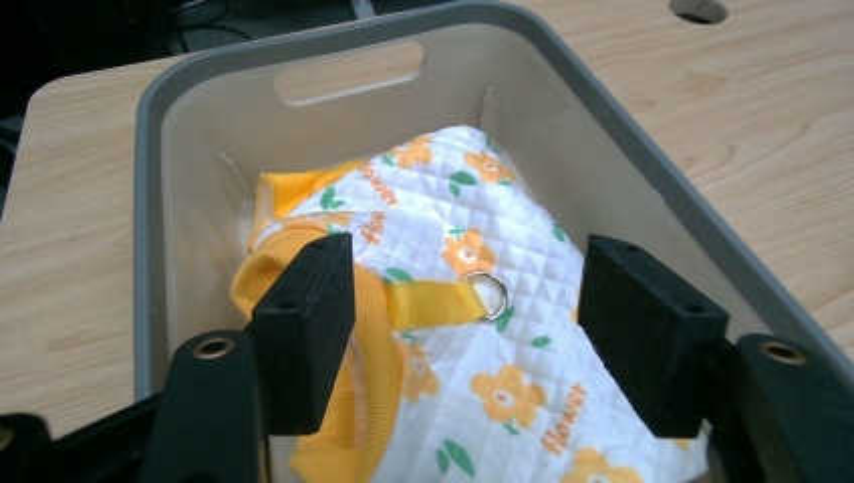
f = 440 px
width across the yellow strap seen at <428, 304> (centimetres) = 1.8
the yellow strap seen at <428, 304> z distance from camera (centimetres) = 18.1
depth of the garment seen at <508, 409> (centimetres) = 17.4
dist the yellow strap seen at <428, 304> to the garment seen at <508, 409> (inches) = 2.1
